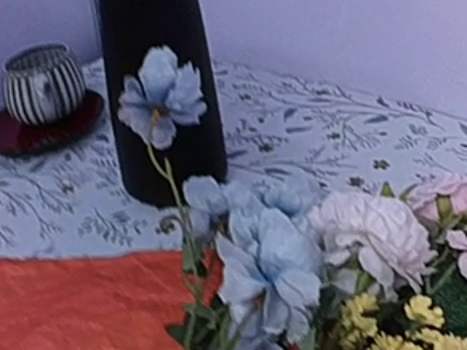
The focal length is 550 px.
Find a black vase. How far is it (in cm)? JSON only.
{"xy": [149, 3], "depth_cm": 37.2}
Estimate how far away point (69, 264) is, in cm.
41.5
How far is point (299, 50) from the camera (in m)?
0.676
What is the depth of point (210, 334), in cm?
33.4
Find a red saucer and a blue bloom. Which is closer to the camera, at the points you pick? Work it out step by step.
Red saucer: at (3, 135), depth ≈ 58.0 cm
Blue bloom: at (160, 99), depth ≈ 37.6 cm
Depths: 37.6 < 58.0
Closer: blue bloom
